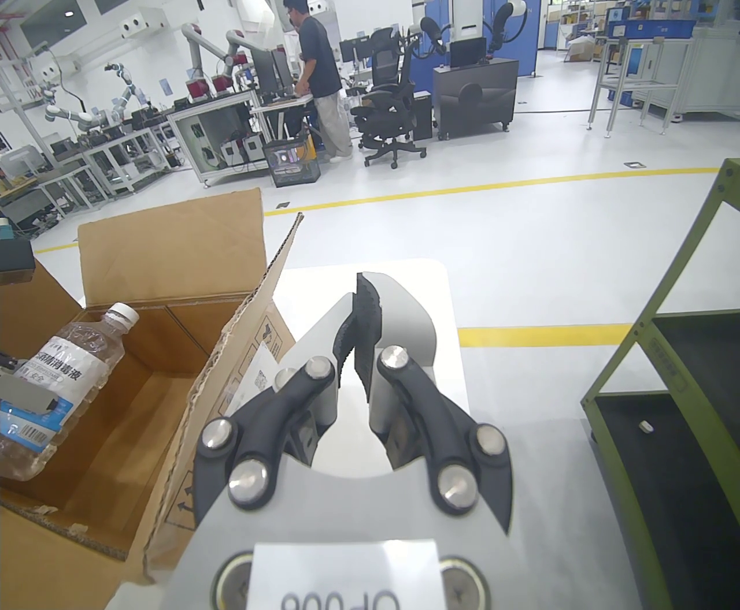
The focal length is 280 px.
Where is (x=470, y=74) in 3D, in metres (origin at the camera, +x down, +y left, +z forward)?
(-2.164, -1.085, 2.543)

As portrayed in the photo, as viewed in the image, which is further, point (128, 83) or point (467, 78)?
point (128, 83)

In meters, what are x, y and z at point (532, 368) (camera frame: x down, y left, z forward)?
(0.259, -0.622, 0.967)

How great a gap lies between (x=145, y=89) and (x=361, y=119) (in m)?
4.721

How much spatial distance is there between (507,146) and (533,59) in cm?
305.9

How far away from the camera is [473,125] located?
9.409 ft

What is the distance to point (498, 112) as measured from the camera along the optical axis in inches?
107.62

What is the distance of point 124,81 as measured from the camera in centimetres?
414.8

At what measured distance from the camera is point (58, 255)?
284.4 centimetres

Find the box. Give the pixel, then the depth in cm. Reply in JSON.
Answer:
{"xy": [168, 404], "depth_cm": 42.1}

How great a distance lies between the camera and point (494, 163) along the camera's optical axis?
238.3cm

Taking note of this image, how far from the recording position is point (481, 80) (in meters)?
2.558

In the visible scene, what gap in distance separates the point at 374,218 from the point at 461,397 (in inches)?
72.94

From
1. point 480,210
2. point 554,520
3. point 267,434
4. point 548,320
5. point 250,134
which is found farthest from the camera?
point 250,134

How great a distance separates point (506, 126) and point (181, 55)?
17.655ft

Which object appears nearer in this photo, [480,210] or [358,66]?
[480,210]

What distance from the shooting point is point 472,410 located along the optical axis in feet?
2.968

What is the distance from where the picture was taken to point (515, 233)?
1.574 m
